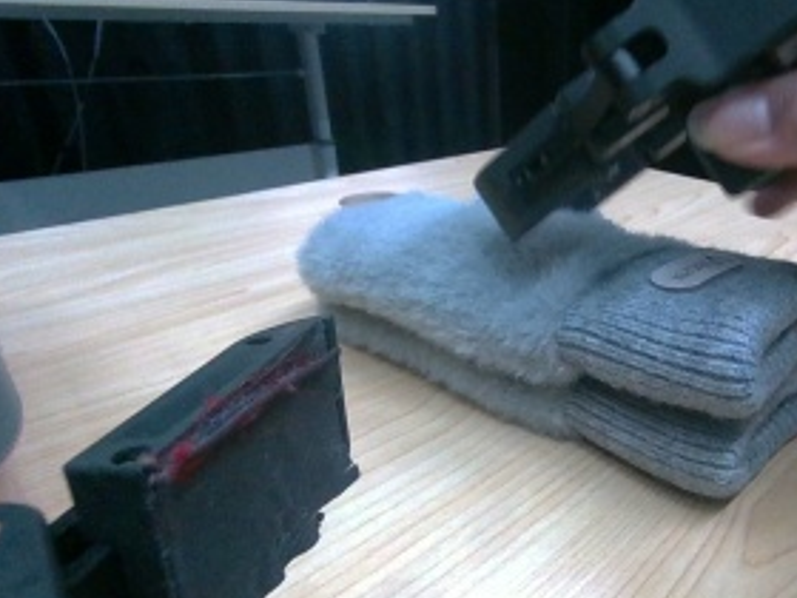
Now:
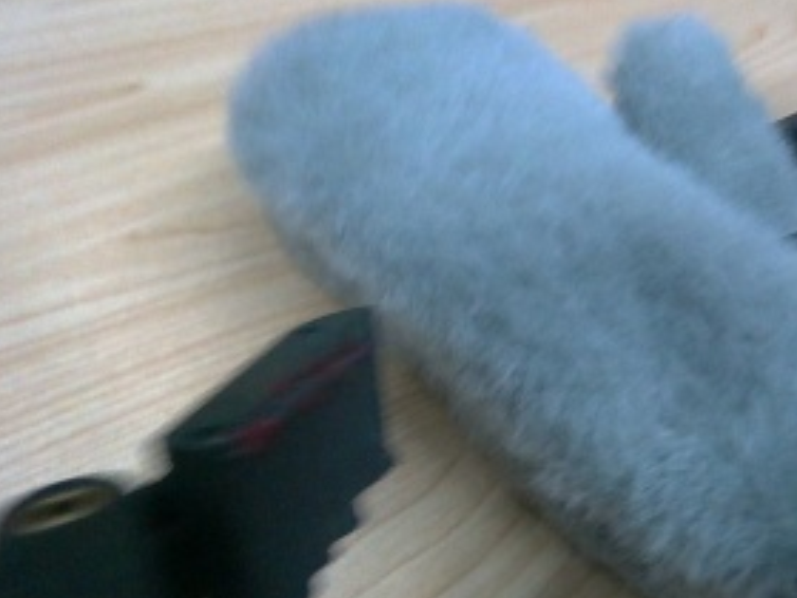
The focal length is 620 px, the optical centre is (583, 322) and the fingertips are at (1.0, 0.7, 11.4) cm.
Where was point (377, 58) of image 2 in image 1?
[363, 214]
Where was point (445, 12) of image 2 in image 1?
[400, 197]
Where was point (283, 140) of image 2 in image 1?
[322, 254]
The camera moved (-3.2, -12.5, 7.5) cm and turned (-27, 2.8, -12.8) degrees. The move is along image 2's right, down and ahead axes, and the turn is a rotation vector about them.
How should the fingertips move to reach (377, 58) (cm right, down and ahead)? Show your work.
In image 1: (363, 214)
Lens distortion: small
With the camera's turn undone = (363, 214) rotated by (27, -2.8, 12.8) degrees = (342, -218)
Parallax in y = -218 - 58 = -276 px
Pixels from centre = -218 - 322 = -540 px
Depth = (focal length × move down - pixels from centre × move ahead) / parallax = (620 × (-12.5) - (-540) × 7.5) / (-276) = (-7750 - (-4050)) / (-276) = -3700 / (-276) = 13.4 cm
Right of the camera = (x - centre x) × depth / focal length = (377 - 583) × 13.4 / 620 = -4.5 cm
Down from the camera = (y - centre y) × depth / focal length = (58 - 322) × 13.4 / 620 = -5.7 cm
Offset = (right, down, depth) - fingertips = (-4.5, -5.7, 13.4) - (1.0, 0.7, 11.4) = (-5.5, -6.4, 2.0) cm
Is that point where the fingertips would close? no
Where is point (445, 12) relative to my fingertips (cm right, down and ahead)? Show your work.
In image 1: (400, 197)
Lens distortion: small
With the camera's turn undone = (400, 197) rotated by (27, -2.8, 12.8) degrees = (392, -232)
Parallax in y = -232 - 12 = -244 px
Pixels from centre = -232 - 322 = -554 px
Depth = (focal length × move down - pixels from centre × move ahead) / parallax = (620 × (-12.5) - (-554) × 7.5) / (-244) = (-7750 - (-4155)) / (-244) = -3595 / (-244) = 14.7 cm
Right of the camera = (x - centre x) × depth / focal length = (445 - 583) × 14.7 / 620 = -3.3 cm
Down from the camera = (y - centre y) × depth / focal length = (12 - 322) × 14.7 / 620 = -7.3 cm
Offset = (right, down, depth) - fingertips = (-3.3, -7.3, 14.7) - (1.0, 0.7, 11.4) = (-4.3, -8.0, 3.3) cm
Is that point where the fingertips would close? no
